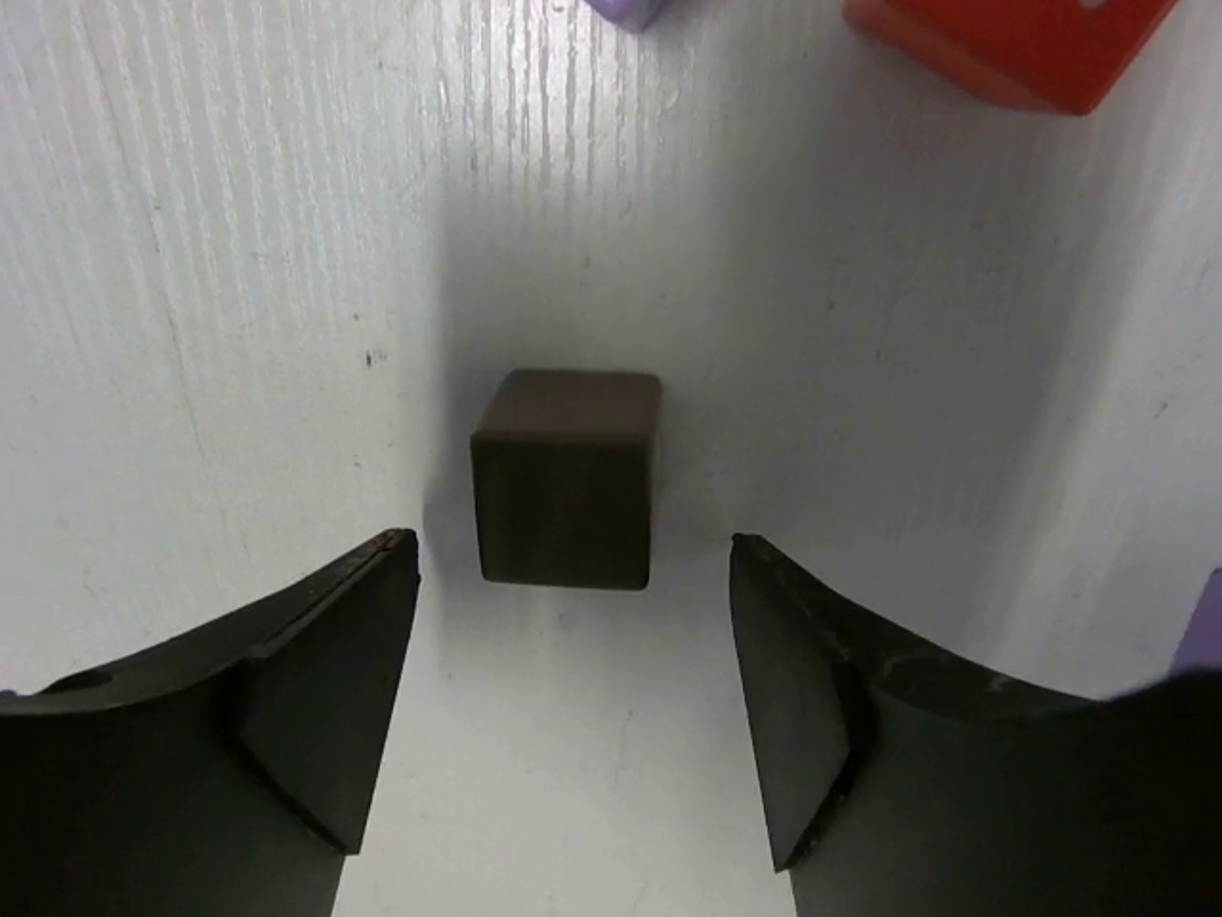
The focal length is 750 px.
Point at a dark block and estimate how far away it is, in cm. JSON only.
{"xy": [562, 444], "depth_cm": 11.6}
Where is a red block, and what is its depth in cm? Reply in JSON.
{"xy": [1051, 56], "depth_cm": 8.5}
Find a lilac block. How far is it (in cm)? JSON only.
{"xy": [1198, 650], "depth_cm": 14.8}
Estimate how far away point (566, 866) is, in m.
0.210
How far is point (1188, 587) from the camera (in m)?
0.146
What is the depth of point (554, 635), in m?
0.171
